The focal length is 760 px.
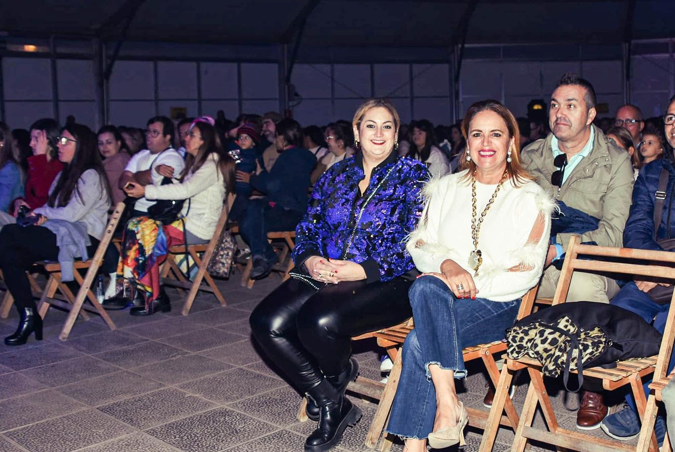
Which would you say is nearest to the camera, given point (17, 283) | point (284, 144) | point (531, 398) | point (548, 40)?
point (531, 398)

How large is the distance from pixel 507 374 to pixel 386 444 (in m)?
0.72

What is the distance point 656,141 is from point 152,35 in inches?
505

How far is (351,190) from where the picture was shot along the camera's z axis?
3707 mm

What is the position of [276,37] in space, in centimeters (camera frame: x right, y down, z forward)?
(-137, -425, 1723)

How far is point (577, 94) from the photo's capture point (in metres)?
3.77

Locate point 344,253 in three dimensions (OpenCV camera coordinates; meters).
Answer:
(0.04, 0.13, 3.66)

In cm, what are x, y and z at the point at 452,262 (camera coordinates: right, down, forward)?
(49, 15, 321)

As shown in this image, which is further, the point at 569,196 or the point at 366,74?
the point at 366,74

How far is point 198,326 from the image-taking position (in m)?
5.81

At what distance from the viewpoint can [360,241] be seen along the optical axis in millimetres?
3597

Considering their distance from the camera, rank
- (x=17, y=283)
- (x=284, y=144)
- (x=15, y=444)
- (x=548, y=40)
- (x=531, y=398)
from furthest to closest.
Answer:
(x=548, y=40), (x=284, y=144), (x=17, y=283), (x=15, y=444), (x=531, y=398)

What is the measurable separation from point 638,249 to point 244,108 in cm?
1521

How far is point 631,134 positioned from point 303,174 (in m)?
3.00

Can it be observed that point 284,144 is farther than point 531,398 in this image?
Yes

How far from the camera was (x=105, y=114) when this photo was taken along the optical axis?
1622cm

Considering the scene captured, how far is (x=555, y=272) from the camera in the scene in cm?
376

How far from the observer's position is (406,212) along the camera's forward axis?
358 cm

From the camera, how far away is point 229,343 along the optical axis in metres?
5.30

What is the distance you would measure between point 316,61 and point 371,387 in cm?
1509

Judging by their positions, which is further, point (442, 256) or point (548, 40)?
point (548, 40)

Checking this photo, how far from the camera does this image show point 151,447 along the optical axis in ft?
11.7

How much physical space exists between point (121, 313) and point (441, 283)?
391cm
